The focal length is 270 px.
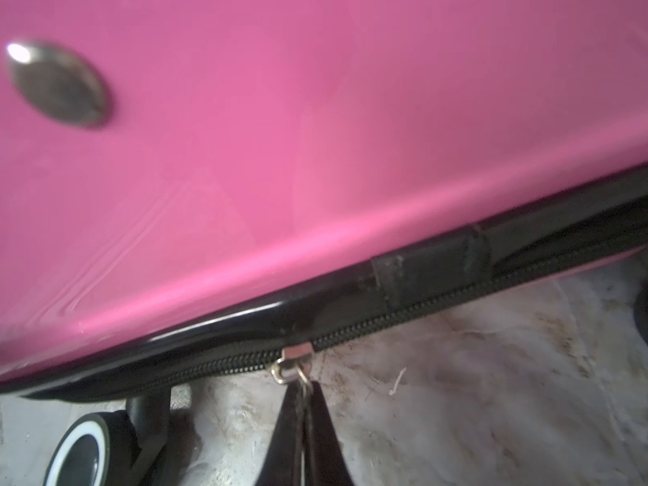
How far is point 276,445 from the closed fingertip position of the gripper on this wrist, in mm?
30

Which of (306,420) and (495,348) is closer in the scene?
(306,420)

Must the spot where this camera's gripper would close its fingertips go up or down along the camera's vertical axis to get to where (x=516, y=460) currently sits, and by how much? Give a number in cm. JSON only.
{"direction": "down", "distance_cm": 5.4}

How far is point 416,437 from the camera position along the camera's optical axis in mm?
160

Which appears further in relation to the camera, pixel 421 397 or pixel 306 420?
pixel 421 397

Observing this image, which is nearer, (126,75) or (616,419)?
(126,75)

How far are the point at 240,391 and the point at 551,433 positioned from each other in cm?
17.9

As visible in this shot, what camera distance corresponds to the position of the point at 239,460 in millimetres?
169

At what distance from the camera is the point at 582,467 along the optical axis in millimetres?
144

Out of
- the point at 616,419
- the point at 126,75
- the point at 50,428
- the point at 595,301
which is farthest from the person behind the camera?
the point at 50,428

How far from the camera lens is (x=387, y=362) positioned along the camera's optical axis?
0.179 meters

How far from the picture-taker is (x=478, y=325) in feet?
0.589

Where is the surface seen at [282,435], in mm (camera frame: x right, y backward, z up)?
(-11, -69, -46)

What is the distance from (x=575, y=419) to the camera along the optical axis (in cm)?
15.2

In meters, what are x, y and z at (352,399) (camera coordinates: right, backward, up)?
(0.017, -0.173, -0.092)

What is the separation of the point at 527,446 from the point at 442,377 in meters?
0.046

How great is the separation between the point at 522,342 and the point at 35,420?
36.6 centimetres

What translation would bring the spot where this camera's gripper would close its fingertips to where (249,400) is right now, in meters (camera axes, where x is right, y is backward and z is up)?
(-0.045, -0.089, -0.051)

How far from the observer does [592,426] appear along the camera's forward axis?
0.150 meters

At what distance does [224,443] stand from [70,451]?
8.3 centimetres

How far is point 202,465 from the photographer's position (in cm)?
17.2

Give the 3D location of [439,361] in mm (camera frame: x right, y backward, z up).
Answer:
(70, -174, -68)

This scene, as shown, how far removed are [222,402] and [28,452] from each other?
16.9 cm

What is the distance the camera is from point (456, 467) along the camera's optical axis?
0.495 ft

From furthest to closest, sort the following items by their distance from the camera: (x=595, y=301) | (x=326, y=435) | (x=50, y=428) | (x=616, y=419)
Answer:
(x=50, y=428), (x=595, y=301), (x=616, y=419), (x=326, y=435)

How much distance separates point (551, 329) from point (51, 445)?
359 millimetres

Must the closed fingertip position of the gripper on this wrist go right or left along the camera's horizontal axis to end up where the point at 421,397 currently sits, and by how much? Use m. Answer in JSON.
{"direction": "right", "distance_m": 0.064}
